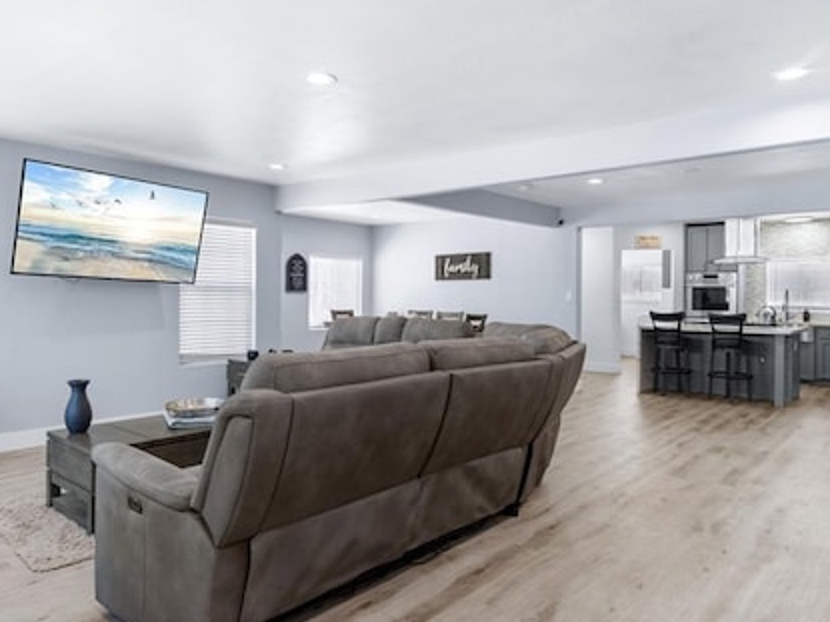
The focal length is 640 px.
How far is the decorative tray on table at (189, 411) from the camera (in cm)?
390.4
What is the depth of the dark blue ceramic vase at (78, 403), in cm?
369.5
